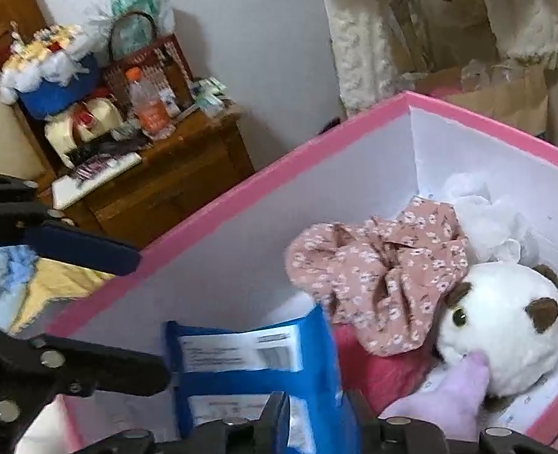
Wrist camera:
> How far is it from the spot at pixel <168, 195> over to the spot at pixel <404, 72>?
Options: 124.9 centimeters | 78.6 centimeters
78.6 centimeters
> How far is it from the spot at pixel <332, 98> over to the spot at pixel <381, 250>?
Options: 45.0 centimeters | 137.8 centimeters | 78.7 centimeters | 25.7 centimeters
137.8 centimeters
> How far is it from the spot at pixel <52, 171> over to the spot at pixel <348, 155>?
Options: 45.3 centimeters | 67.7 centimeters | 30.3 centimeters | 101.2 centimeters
101.2 centimeters
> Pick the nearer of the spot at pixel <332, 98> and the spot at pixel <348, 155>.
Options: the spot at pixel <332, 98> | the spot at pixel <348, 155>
the spot at pixel <348, 155>
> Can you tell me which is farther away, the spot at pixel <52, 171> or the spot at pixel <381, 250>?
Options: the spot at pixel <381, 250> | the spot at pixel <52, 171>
the spot at pixel <52, 171>
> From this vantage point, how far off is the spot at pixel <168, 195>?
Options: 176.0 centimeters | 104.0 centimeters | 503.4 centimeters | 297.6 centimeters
104.0 centimeters
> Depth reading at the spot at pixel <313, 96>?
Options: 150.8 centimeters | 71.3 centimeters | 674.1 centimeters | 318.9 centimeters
150.8 centimeters
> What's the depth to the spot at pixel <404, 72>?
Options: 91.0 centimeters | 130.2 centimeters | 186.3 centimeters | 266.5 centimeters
130.2 centimeters
